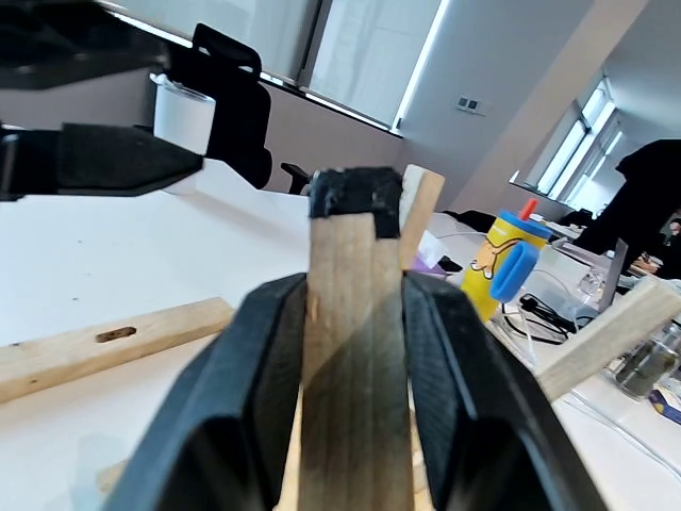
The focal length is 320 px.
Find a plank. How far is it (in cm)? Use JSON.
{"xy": [36, 364], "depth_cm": 22.2}
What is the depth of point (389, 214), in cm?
9.4
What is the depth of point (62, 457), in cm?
19.6
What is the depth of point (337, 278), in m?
0.09
